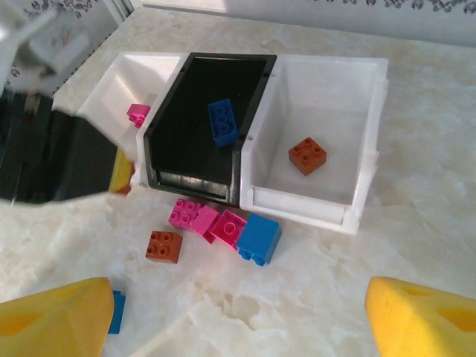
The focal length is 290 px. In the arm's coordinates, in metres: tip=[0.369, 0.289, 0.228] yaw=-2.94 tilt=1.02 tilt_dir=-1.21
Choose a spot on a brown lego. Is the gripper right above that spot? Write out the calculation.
Brown lego: pixel (306, 156)
Spot straight below the gripper: (296, 336)
Offset right in the image ≈ 0.033 m
Offset up in the image ≈ 0.179 m
Image right, in the arm's axes = (cos(yaw), sin(yaw)) = (cos(-2.94), sin(-2.94)) = (-0.980, -0.200)
Image up, in the arm's axes = (-sin(yaw), cos(yaw)) = (0.200, -0.980)
Move = offset right × image right + offset up × image up = 0.033 × (-0.980, -0.200) + 0.179 × (0.200, -0.980) = (0.003, -0.182) m
Goal = tip + move = (0.369, 0.289) + (0.003, -0.182) = (0.372, 0.107) m
Distance to move = √(0.003² + (-0.182)²) = 0.182 m
Lined up (within 0.02 m)? 0.182 ≥ 0.02, so no
